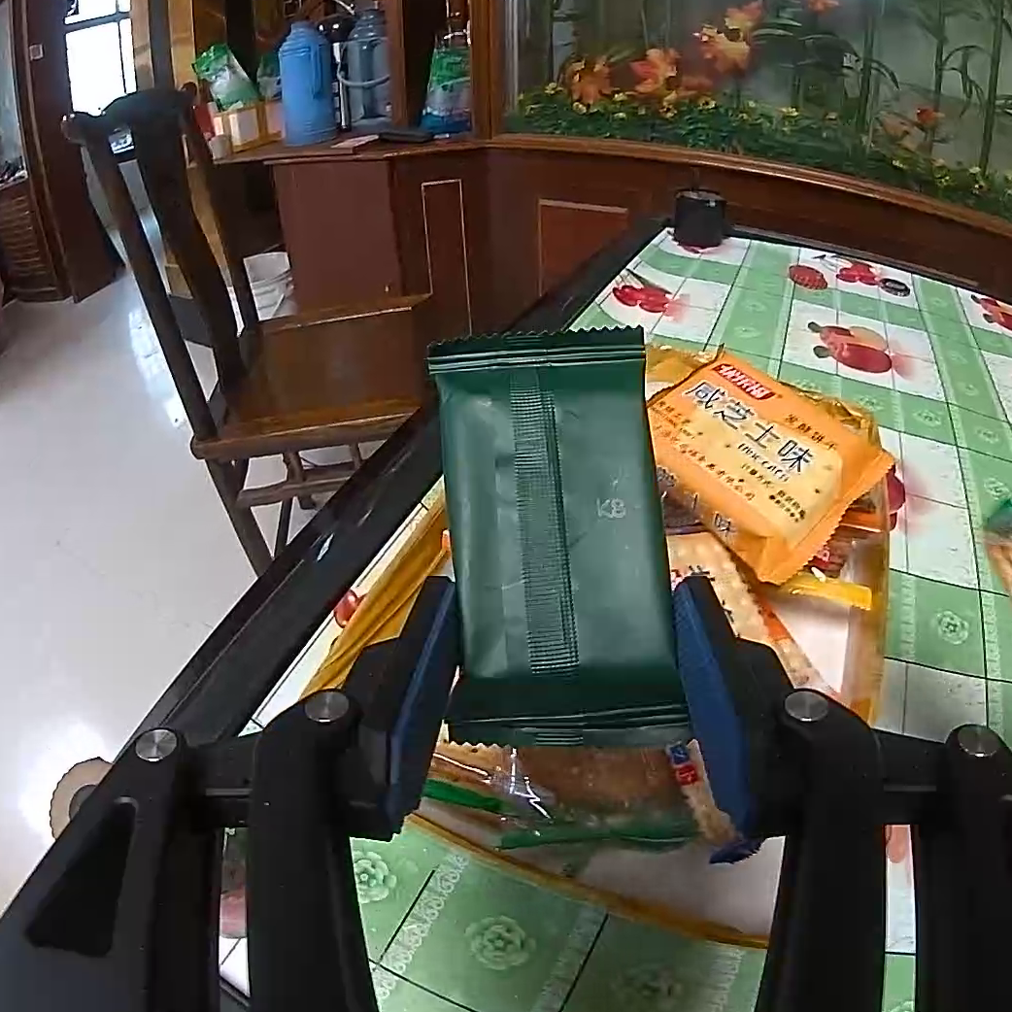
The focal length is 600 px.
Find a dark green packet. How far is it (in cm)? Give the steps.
Position in the image: (548, 454)
Opposite edges: (452, 547), (663, 535)
Span in pixels = √((663 - 452)² + (547 - 535)²) = 211 px
True span ≈ 4.3 cm
Depth = focal length × true span / span in pixels = 600 × 4.3 / 211 = 12.2 cm
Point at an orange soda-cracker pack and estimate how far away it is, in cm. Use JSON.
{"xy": [764, 467], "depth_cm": 21.4}
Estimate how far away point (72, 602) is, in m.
1.044
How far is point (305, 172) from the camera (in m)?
1.374
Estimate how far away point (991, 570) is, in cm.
26.8
